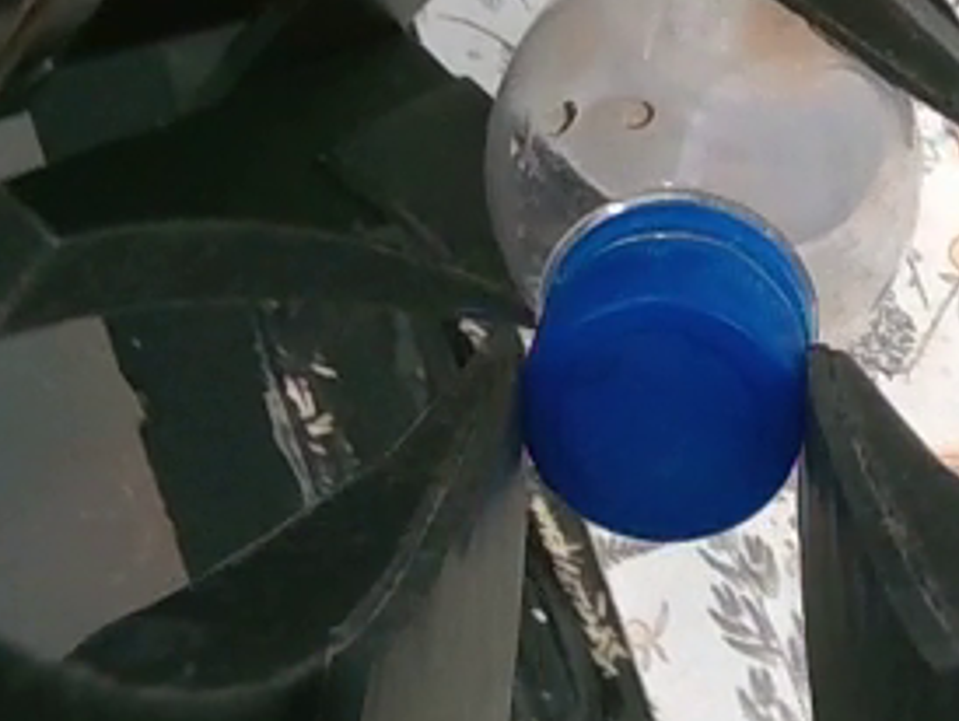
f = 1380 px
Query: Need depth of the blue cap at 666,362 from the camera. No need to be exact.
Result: 13 cm
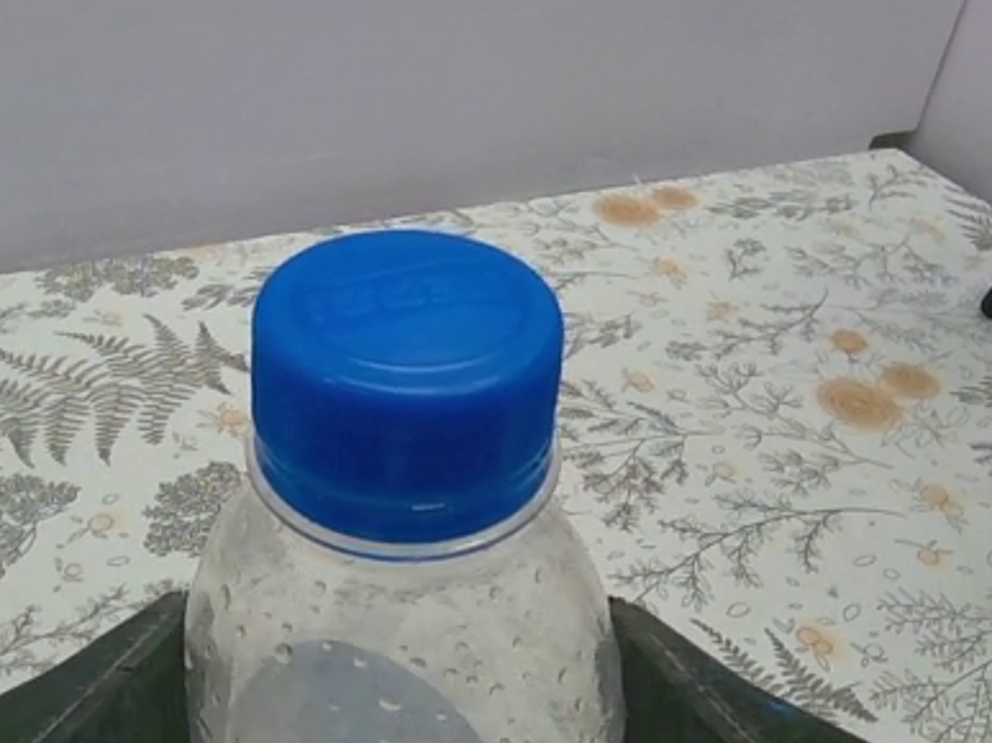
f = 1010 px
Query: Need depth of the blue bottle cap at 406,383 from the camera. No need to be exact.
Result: 9 cm
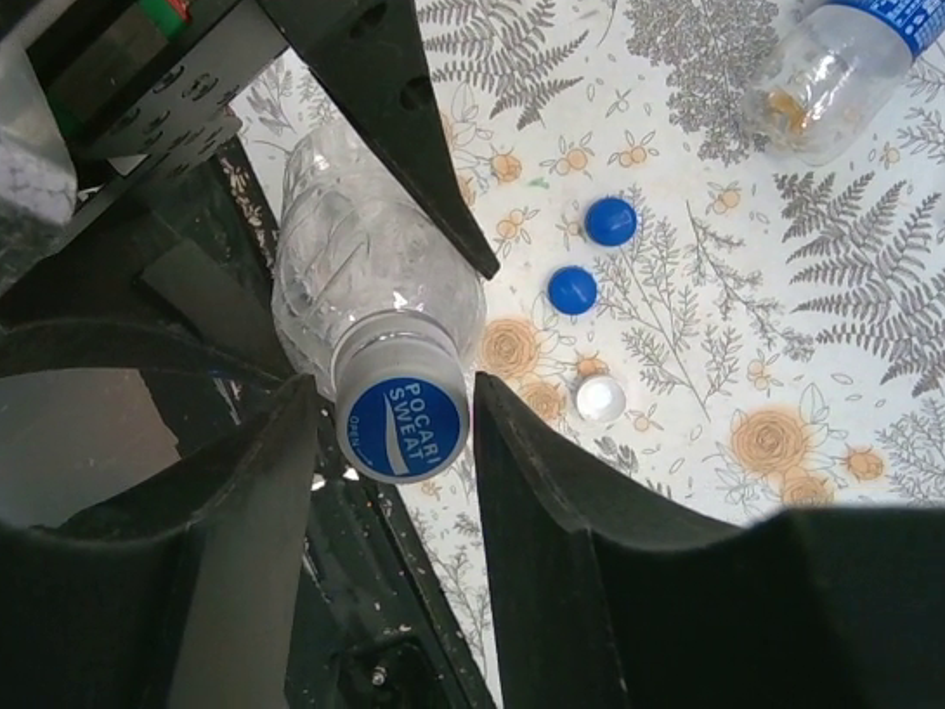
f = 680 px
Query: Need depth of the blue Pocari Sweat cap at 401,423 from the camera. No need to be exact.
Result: 15 cm
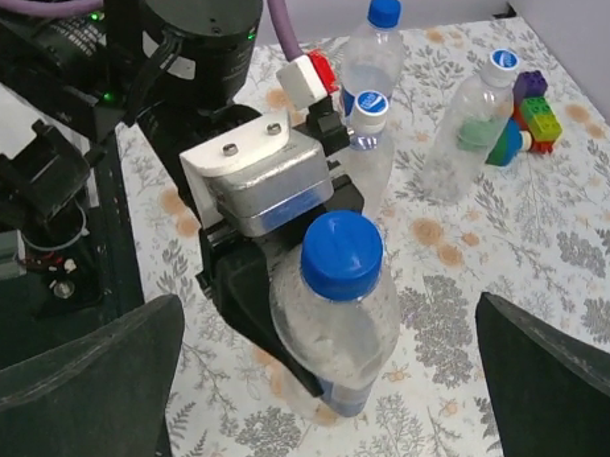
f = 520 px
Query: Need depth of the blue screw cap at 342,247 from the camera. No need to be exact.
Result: 18 cm
